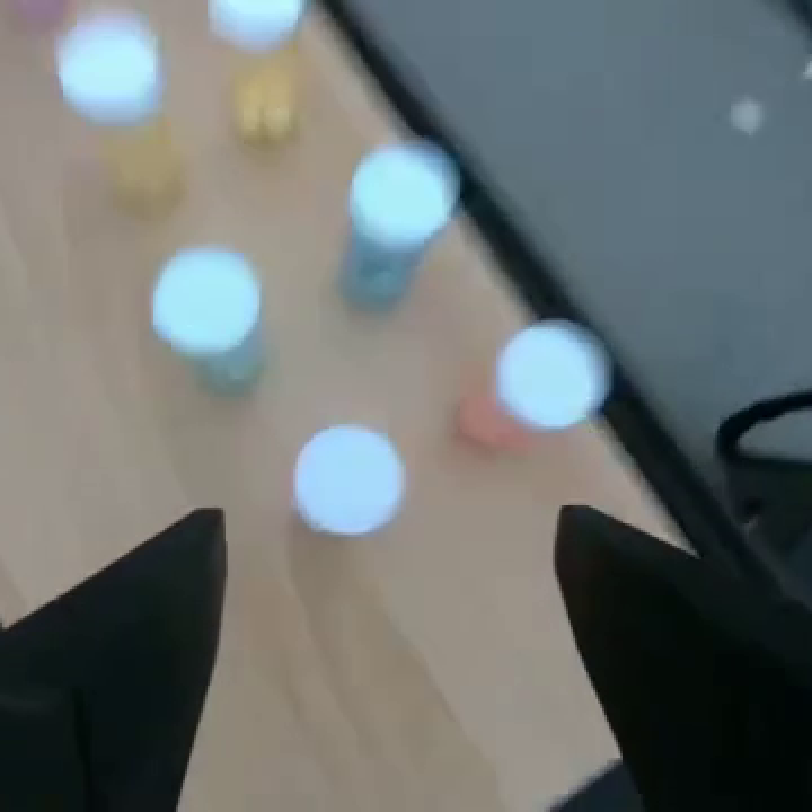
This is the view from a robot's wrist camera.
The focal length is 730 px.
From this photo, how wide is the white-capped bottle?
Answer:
0.027 m
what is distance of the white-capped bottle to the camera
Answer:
0.176 m
